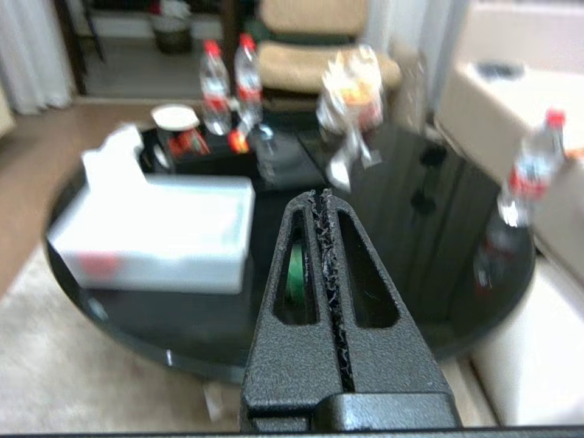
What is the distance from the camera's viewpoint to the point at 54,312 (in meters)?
1.007

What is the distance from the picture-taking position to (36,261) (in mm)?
1143

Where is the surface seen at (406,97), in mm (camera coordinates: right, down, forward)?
(481, -515, 1677)

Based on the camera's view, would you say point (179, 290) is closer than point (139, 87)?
Yes

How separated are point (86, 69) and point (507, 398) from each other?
9.497 ft

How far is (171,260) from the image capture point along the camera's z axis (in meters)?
0.520

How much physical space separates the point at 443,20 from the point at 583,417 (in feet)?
5.362

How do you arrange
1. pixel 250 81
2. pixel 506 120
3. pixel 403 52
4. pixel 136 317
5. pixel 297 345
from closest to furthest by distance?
pixel 297 345, pixel 136 317, pixel 250 81, pixel 506 120, pixel 403 52

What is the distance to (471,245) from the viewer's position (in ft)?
2.285

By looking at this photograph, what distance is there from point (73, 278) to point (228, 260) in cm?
23.9

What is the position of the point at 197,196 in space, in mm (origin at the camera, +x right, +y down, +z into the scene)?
(-156, -37, 639)

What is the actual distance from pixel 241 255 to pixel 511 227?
529mm

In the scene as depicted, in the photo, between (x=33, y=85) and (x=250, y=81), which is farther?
(x=33, y=85)

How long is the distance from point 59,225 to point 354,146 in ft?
2.001

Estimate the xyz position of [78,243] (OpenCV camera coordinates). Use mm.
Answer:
(-284, 33, 507)

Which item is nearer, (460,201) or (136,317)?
(136,317)

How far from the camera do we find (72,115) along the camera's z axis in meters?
2.011

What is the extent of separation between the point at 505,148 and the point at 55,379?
139.5cm

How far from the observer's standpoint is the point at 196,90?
7.853 feet

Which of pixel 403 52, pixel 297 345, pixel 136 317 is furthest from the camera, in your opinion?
pixel 403 52

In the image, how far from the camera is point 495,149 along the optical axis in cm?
130.0

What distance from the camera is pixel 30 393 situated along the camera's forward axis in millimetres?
840

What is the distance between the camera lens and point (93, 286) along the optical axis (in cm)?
54.5
